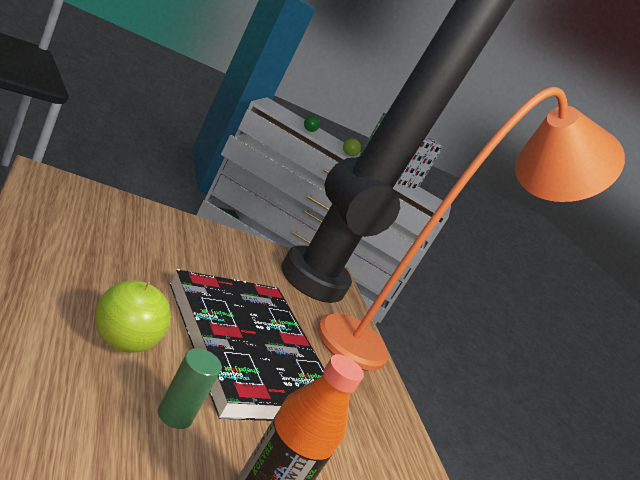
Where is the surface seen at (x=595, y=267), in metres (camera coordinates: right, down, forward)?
(2.452, 0.245, 5.725)

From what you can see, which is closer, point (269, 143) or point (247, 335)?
point (247, 335)

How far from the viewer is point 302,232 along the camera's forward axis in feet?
8.759

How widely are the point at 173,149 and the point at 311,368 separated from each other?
264.5 cm

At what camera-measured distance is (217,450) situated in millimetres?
633

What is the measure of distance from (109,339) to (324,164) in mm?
1891

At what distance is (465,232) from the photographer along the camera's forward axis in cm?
461.0

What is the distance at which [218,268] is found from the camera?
3.086ft

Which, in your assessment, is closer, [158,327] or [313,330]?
[158,327]

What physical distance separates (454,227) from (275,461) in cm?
418.4

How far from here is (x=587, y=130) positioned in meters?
0.853

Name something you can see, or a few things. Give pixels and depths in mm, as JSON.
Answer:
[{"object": "cylinder", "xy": [189, 388], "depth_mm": 610}]

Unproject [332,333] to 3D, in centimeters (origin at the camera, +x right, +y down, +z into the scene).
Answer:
(1.8, 13.1, 90.2)

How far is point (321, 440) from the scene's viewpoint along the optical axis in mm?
511

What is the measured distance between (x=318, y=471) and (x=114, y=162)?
2488 millimetres

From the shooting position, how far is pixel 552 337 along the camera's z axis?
141.97 inches

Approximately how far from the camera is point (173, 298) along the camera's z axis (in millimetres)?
820

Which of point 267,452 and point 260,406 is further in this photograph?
point 260,406
